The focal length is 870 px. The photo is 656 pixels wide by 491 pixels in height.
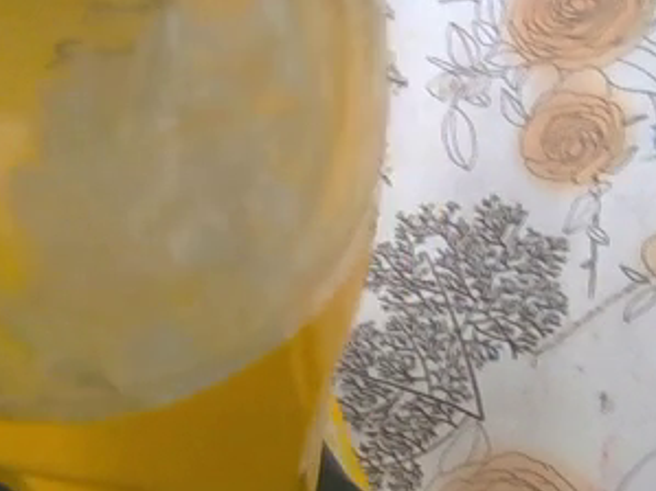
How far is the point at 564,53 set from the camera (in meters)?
0.25

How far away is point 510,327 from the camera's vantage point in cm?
22.7

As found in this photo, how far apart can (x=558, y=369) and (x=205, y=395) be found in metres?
0.17

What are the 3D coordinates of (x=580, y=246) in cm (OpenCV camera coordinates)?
(6.3, 0.1, 22.8)

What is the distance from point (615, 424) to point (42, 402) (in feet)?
0.58

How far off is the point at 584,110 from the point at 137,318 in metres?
0.21

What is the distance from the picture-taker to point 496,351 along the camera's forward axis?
8.87 inches

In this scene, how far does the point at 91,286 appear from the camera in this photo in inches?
2.21

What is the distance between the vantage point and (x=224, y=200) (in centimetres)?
5.9

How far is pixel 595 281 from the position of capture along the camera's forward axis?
8.78 inches

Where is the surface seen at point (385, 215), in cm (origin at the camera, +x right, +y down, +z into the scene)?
(1.6, -0.8, 25.3)

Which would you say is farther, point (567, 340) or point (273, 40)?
point (567, 340)

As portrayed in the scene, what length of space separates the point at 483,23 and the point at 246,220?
223 millimetres

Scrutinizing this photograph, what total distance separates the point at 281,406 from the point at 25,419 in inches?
0.79

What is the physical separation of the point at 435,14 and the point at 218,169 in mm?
230

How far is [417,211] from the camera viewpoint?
250 mm

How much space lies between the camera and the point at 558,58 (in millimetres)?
253

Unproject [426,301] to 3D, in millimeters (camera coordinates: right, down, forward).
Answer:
(26, 15, 238)

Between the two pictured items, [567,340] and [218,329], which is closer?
[218,329]

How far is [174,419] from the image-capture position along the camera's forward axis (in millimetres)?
62

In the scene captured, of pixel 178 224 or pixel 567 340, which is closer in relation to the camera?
pixel 178 224
